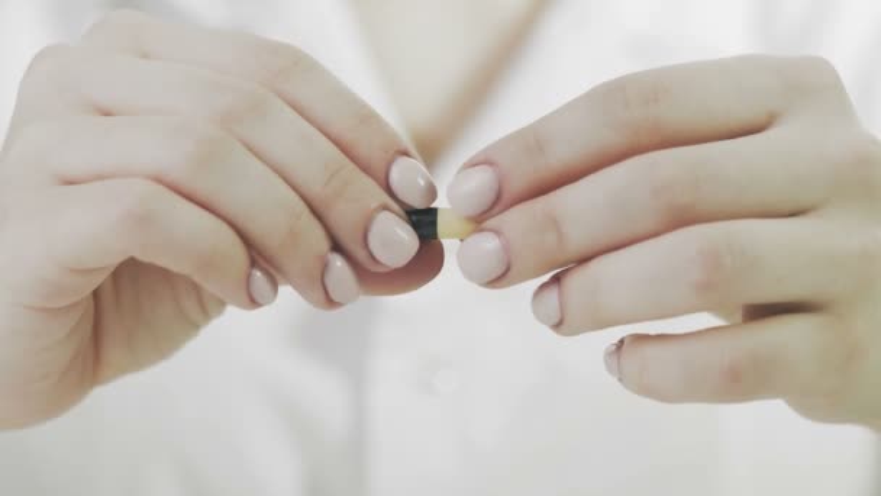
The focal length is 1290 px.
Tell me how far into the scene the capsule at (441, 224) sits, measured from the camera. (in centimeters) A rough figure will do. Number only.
26
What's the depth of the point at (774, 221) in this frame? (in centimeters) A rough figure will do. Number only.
24
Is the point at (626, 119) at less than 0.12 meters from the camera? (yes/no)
No
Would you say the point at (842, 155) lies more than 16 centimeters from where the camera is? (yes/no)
Yes
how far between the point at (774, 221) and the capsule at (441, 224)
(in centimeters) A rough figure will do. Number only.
7
